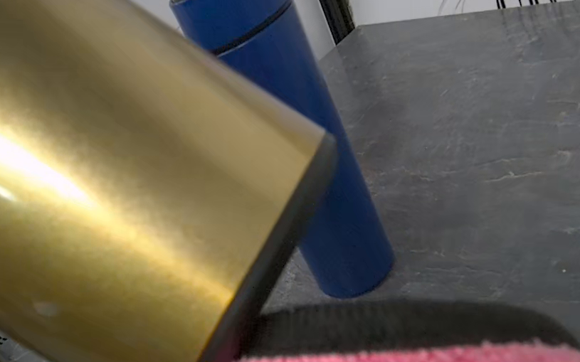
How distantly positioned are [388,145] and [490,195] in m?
0.144

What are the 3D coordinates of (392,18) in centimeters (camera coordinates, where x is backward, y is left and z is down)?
(-81.5, -16.3, -23.4)

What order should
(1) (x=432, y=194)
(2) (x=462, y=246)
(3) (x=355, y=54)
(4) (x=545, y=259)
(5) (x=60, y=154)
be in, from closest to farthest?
(5) (x=60, y=154) < (4) (x=545, y=259) < (2) (x=462, y=246) < (1) (x=432, y=194) < (3) (x=355, y=54)

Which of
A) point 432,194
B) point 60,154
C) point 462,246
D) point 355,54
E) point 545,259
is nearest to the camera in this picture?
point 60,154

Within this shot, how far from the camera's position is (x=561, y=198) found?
0.344 meters

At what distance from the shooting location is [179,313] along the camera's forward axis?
0.071m

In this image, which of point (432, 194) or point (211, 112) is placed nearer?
point (211, 112)

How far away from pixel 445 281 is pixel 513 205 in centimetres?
7.9

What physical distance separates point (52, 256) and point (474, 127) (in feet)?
1.452

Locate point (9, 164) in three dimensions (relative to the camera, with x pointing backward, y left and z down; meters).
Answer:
(-0.075, 0.044, -0.002)

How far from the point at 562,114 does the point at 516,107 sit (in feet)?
0.147

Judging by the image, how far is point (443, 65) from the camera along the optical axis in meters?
0.584

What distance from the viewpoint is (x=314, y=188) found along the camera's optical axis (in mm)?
83

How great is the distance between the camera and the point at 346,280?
34.9 centimetres

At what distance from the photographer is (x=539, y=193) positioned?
357 millimetres

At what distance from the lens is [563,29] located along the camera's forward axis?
1.723 ft

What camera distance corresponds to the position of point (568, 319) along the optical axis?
0.884ft

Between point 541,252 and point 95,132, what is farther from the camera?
point 541,252

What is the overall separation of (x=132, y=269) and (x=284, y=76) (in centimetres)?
22.2

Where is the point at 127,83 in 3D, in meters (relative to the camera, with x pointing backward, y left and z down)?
(-0.082, 0.027, -0.014)

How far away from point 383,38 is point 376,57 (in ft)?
0.181

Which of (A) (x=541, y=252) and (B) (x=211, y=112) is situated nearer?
(B) (x=211, y=112)

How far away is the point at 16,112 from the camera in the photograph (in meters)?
0.077
